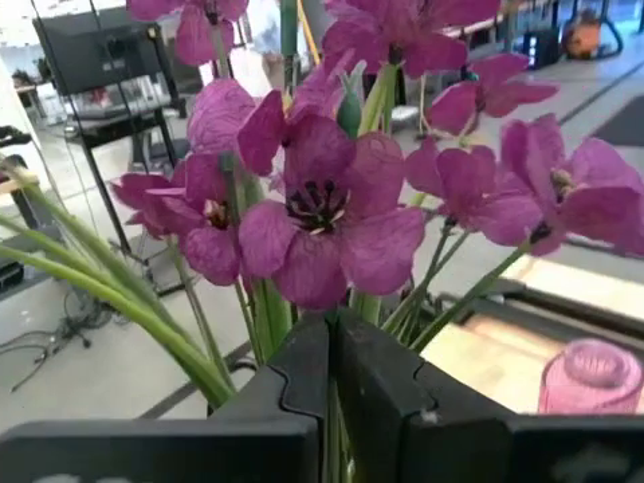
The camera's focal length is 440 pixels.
Can you tell me which is farther away, point column 161, row 118 or point column 338, row 361? Use a full sentence.
=> Comparing how far point column 161, row 118 and point column 338, row 361 are from the camera, the farther is point column 161, row 118.
So how far away from us is point column 163, row 459 in this picture in cm? Use a full sentence.
=> Measured from the camera, point column 163, row 459 is 3 cm away.
Guess how far point column 117, row 85 is from the lens. Give it in cm. Use a full sentence.
=> Looking through the camera, point column 117, row 85 is about 241 cm away.
Can you tell how far point column 318, row 362 is from the camera in cm? Use a full sentence.
=> Looking through the camera, point column 318, row 362 is about 7 cm away.
